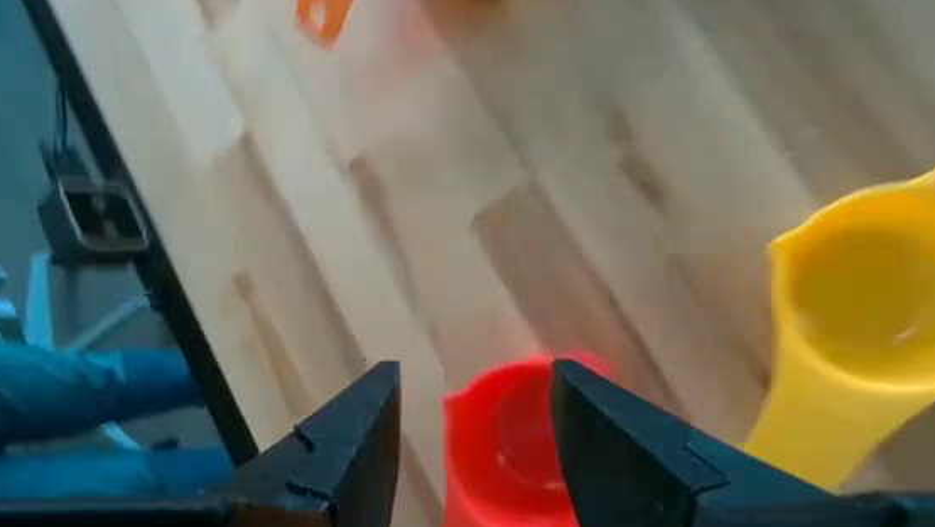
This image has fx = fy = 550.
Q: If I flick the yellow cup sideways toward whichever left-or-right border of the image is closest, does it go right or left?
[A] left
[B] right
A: [B]
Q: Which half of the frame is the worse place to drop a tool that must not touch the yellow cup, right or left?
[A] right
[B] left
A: [A]
